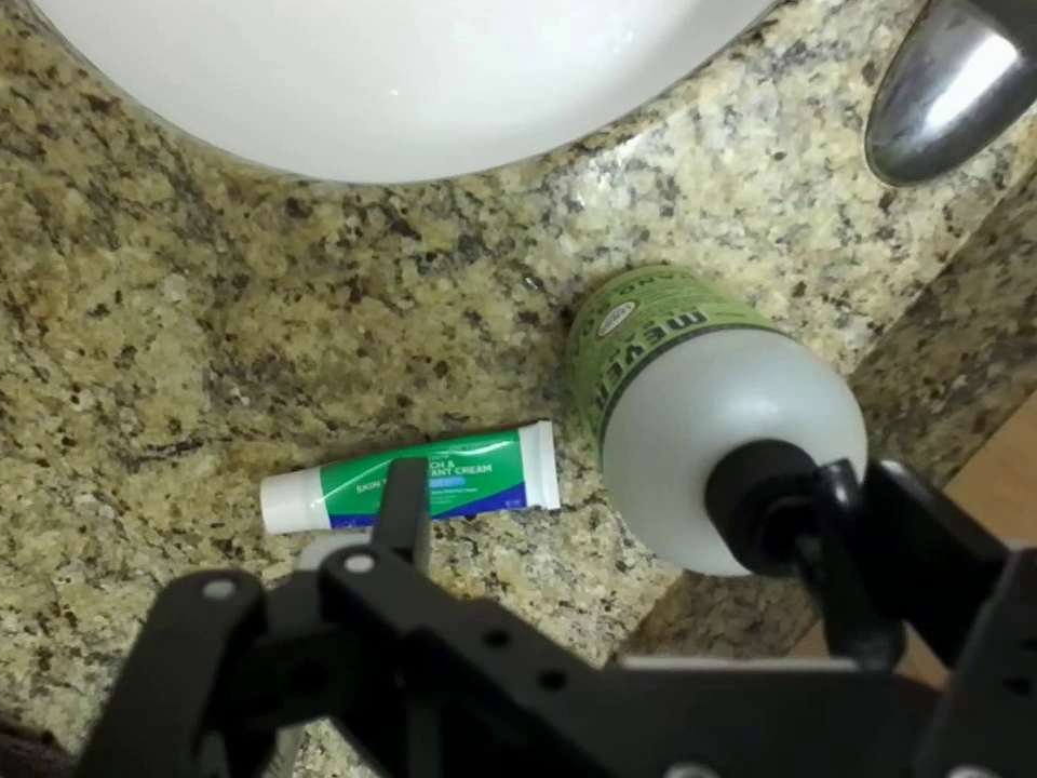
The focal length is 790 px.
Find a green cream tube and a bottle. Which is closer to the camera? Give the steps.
Green cream tube: at (494, 473), depth ≈ 31.2 cm
Bottle: at (719, 412), depth ≈ 18.8 cm
Depths: 18.8 < 31.2
Answer: bottle
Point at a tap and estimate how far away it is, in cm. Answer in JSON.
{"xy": [983, 52], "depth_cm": 26.7}
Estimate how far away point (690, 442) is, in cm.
19.0
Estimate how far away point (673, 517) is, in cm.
19.6
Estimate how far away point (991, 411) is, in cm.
24.3
